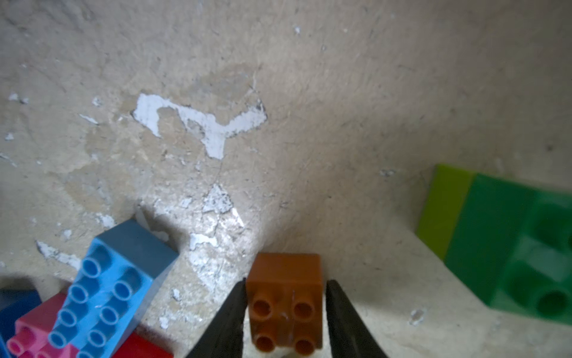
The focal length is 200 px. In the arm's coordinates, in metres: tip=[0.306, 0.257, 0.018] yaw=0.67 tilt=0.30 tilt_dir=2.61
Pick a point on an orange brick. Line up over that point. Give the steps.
Orange brick: at (284, 303)
Going straight down, the gripper lands at: (286, 293)
Offset right in the picture ≈ 0.001 m
Offset up in the picture ≈ 0.004 m
Picture right, in the arm's axes = (cos(yaw), sin(yaw)) = (cos(0.67), sin(0.67)) = (0.784, 0.621)
Picture up, in the arm's axes = (-sin(yaw), cos(yaw)) = (-0.621, 0.784)
Move = offset right × picture right + offset up × picture up = 0.001 × (0.784, 0.621) + 0.004 × (-0.621, 0.784) = (-0.002, 0.004) m
Target = tip + move = (0.306, 0.257) + (-0.002, 0.004) = (0.304, 0.261) m
Length of the move = √((-0.002)² + 0.004²) = 0.004 m
Lined up already (within 0.02 m)? 0.004 < 0.02, so yes
